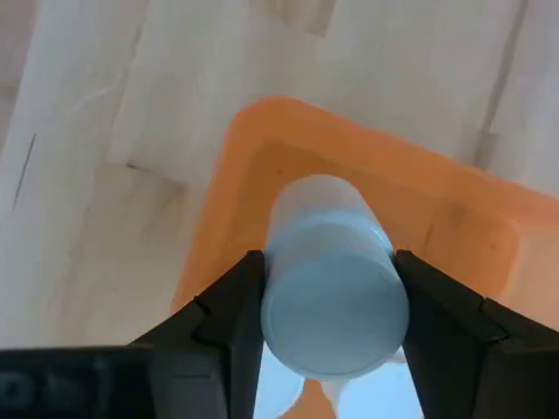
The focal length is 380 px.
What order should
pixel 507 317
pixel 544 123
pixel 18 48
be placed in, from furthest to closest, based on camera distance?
1. pixel 544 123
2. pixel 18 48
3. pixel 507 317

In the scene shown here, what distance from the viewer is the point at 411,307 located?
3.46 inches

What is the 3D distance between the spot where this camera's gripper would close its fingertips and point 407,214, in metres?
0.113

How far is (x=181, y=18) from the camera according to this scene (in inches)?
7.40

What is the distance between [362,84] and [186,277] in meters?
0.137

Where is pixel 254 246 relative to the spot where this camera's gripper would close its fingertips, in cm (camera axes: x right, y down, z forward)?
(-2.9, 0.1, 9.4)

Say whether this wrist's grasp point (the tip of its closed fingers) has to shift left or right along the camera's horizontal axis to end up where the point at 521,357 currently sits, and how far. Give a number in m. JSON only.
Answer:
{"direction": "right", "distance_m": 0.018}

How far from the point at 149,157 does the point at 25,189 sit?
0.204 ft

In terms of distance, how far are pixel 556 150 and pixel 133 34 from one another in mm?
236

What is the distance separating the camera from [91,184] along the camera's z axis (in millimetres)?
194

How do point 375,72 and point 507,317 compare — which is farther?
point 375,72

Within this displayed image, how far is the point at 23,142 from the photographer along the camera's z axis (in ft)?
0.623

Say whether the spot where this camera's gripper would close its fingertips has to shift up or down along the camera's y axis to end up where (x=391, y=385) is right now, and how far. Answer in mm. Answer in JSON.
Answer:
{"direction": "down", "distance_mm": 47}

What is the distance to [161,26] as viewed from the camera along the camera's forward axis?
18.8 cm

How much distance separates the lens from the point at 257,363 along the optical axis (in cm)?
9.2

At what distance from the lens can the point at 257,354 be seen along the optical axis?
0.092 m

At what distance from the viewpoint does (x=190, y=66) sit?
19.0 cm

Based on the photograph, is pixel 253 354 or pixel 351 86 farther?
pixel 351 86

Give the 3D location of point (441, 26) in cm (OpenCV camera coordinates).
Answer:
(8.6, -9.7, 19.5)

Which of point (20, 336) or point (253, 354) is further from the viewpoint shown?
point (20, 336)

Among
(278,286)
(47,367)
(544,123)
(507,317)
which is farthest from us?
(544,123)

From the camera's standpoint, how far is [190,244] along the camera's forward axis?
20.1cm

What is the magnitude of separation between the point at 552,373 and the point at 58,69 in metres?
0.218

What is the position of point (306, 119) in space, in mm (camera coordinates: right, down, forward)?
(14, -47, 196)

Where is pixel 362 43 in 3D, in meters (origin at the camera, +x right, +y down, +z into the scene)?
(0.043, -0.086, 0.194)

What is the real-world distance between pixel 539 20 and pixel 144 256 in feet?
0.813

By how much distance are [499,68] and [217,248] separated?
18.1 cm
